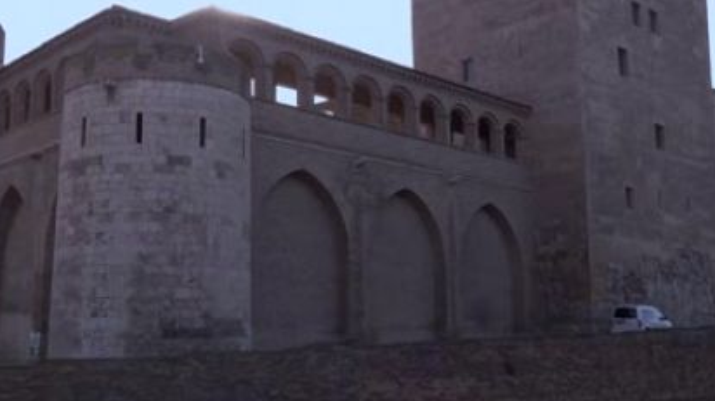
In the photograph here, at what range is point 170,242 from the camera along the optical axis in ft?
57.8

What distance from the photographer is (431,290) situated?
26602 millimetres

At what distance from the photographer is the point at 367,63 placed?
83.6ft

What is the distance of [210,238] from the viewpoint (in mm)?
18058

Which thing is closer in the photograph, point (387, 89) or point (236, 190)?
point (236, 190)

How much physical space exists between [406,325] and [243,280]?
817 cm

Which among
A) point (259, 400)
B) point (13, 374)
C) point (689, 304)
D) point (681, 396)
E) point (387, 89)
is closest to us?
point (13, 374)

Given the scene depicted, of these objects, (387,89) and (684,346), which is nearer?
(684,346)

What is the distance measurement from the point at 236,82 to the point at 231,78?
189 millimetres

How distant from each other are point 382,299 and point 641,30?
14.0 metres

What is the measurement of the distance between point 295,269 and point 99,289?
6400 millimetres

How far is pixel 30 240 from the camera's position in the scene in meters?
23.1

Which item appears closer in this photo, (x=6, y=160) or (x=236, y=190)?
(x=236, y=190)

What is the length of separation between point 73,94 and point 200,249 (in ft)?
13.4

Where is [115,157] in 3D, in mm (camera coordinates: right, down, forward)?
(-4508, -808, 17935)

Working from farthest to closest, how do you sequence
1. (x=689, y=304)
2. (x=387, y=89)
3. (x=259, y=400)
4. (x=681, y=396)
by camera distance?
(x=689, y=304), (x=387, y=89), (x=681, y=396), (x=259, y=400)

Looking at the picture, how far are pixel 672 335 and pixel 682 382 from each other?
39.6 inches

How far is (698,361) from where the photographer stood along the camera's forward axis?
2190 centimetres

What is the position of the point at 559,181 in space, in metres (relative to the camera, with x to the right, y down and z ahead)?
(6.01, -0.57, 29.55)

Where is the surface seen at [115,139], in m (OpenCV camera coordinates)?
(-4.53, -1.14, 18.02)

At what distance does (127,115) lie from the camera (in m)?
18.1

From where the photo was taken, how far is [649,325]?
26.4 meters

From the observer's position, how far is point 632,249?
30.2m
